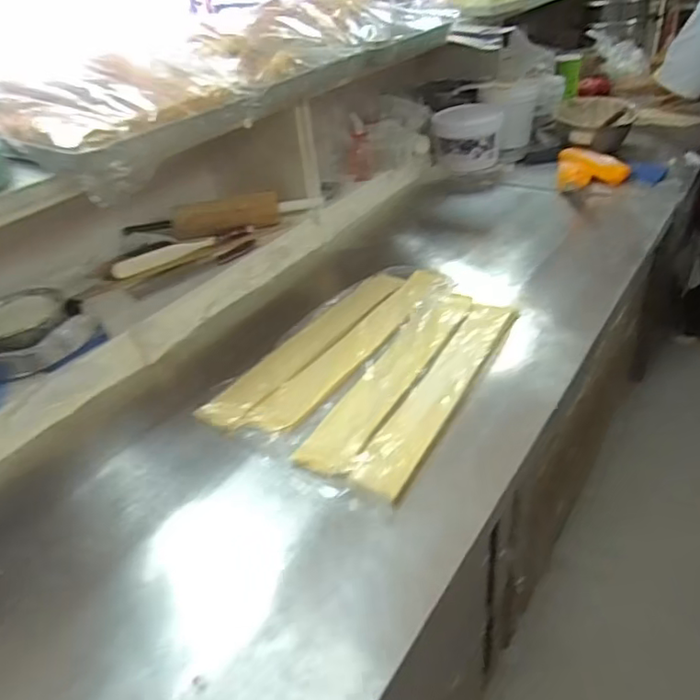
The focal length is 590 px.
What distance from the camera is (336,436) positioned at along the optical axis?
991mm

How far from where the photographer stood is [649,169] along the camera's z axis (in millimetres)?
2130

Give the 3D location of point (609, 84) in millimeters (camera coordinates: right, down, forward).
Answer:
(1090, -1117, 2491)

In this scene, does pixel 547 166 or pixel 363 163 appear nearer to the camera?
pixel 363 163

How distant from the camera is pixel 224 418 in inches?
41.83

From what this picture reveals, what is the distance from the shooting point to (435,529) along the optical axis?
0.82 meters

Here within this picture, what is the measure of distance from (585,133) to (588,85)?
734 millimetres

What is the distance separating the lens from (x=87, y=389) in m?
1.14

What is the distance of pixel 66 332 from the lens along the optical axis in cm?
116.2

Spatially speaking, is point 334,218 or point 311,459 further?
point 334,218

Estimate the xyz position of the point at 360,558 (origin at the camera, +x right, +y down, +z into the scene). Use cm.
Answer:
(1.4, 28.3, 80.6)

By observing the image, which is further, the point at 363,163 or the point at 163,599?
the point at 363,163

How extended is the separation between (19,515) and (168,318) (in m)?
0.52

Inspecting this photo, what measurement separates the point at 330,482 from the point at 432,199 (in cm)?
131.8

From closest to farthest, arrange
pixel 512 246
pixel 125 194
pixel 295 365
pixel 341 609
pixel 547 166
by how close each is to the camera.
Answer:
pixel 341 609 → pixel 125 194 → pixel 295 365 → pixel 512 246 → pixel 547 166

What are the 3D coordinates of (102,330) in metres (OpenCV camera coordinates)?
(-0.522, -0.042, 1.252)

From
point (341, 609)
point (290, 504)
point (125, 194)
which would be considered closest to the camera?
point (341, 609)

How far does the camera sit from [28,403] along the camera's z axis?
1.08 m

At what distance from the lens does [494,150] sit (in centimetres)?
191.8

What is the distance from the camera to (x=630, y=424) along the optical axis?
216.2 centimetres

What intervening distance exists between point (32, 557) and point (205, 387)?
42.6cm

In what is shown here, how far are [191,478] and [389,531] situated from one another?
35.1cm

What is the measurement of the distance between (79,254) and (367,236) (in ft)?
2.61
